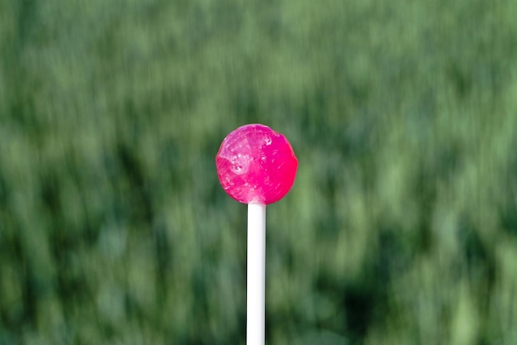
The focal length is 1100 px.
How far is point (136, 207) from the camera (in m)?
0.465
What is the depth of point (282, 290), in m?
0.450
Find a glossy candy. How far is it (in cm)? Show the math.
Pixel: (256, 165)
Endpoints: (224, 140), (288, 189)
Size in pixels = √((288 - 224)² + (189 - 140)²) = 81 px
Actual size ≈ 2.6 cm
Depth = focal length · actual size / size in pixels = 1100 · 2.6 / 81 = 35.3 cm
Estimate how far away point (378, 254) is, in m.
0.454
